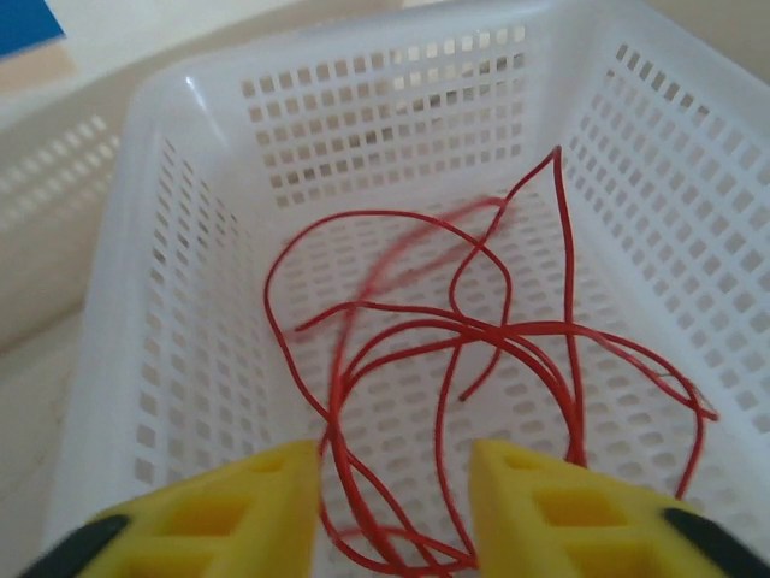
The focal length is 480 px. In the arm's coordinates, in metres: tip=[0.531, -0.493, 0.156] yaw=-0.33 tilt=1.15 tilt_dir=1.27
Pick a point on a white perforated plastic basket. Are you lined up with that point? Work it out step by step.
White perforated plastic basket: pixel (397, 119)
Going straight down, the gripper lands at: (410, 572)
Gap right in the picture ≈ 0.001 m
Gap up in the picture ≈ 0.226 m
Picture right, in the arm's axes = (cos(yaw), sin(yaw)) = (cos(-0.33), sin(-0.33)) = (0.946, -0.324)
Picture up, in the arm's axes = (-sin(yaw), cos(yaw)) = (0.324, 0.946)
Move = gap right * picture right + gap up * picture up = 0.001 * (0.946, -0.324) + 0.226 * (0.324, 0.946) = (0.074, 0.213) m
Goal = tip + move = (0.531, -0.493) + (0.074, 0.213) = (0.605, -0.280) m
Distance to move = sqrt(0.074^2 + 0.213^2) = 0.225 m
Lined up (within 0.02 m)? 0.225 >= 0.02, so no
